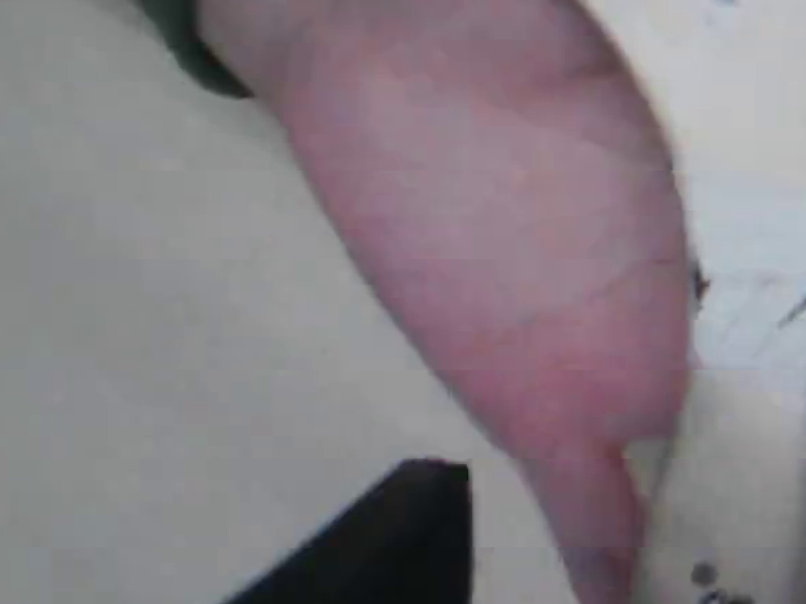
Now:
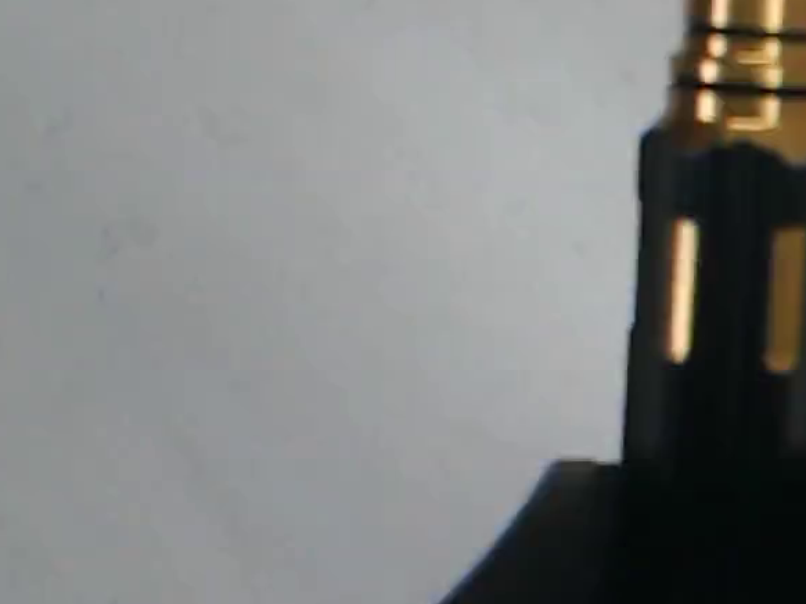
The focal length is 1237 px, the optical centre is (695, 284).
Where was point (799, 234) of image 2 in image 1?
moved
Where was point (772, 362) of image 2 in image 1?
moved
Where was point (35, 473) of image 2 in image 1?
out of view
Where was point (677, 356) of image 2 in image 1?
moved
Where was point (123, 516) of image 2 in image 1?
out of view
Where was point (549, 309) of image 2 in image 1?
out of view
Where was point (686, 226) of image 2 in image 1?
moved
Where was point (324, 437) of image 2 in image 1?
out of view
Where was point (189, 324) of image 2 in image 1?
out of view
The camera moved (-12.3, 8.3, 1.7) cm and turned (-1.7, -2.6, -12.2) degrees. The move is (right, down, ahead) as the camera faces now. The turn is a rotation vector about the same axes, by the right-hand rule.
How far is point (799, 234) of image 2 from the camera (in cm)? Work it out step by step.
Match in image 1: it moved, so can't triangulate
Depth by eye ≈ 10.3 cm
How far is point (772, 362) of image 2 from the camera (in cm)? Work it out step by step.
Match in image 1: it moved, so can't triangulate
Depth by eye ≈ 10.4 cm
